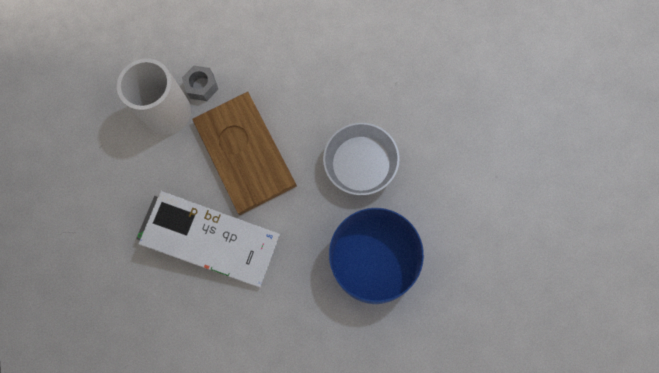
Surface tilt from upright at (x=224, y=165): 90°
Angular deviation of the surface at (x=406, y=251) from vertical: 90°
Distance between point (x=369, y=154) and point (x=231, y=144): 0.146 m
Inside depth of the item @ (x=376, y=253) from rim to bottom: 0.042 m
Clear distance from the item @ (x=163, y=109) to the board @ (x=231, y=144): 0.006 m
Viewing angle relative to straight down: 15°
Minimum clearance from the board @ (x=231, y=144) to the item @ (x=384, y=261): 0.067 m
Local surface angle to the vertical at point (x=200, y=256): 79°
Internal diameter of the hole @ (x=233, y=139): 0.032 m
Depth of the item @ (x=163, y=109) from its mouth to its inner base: 0.073 m
